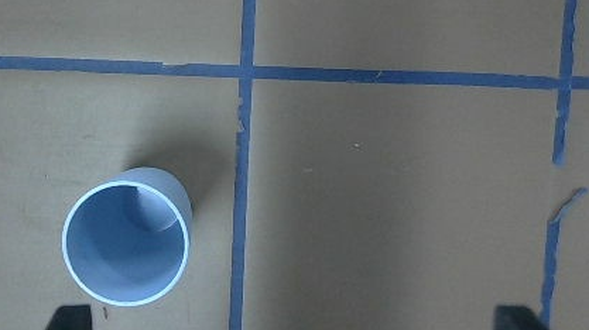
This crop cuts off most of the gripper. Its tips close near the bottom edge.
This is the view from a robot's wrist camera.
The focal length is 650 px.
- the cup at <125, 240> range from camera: 0.486 meters
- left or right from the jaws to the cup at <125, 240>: left
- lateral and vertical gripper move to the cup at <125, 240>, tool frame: left by 0.098 meters; down by 0.093 meters
